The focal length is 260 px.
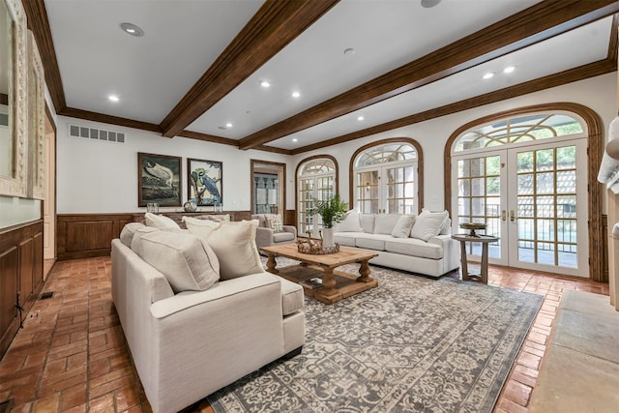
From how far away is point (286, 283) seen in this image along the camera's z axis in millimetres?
1877

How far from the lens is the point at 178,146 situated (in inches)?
236

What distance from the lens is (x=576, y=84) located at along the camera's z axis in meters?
3.53

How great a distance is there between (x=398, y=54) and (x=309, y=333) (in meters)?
3.18

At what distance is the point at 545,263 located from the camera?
3.87m

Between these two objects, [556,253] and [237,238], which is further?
[556,253]

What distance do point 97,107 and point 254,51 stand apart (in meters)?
3.86

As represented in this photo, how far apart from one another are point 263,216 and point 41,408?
176 inches

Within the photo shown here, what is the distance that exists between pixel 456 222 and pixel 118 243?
16.4 feet

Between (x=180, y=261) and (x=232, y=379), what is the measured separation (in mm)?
718

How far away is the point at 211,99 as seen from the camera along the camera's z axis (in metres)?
3.79

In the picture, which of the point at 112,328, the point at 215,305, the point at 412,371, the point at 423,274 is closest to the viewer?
the point at 215,305

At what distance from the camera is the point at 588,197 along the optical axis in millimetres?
3488

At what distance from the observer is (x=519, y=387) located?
149cm

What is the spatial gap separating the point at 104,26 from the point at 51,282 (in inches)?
126

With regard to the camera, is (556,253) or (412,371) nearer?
(412,371)

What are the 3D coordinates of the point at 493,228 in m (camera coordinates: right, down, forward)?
(3.10, 0.37, 4.38)

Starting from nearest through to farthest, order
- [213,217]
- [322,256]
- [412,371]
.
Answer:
[412,371]
[322,256]
[213,217]

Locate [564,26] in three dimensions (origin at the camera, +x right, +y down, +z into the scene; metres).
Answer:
(2.30, -1.62, 2.35)

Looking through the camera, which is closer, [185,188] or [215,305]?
[215,305]

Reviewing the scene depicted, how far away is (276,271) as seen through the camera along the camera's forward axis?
3.60 m

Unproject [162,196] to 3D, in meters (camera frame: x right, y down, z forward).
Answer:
(-3.25, -0.21, 5.73)

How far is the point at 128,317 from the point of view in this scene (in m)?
1.75
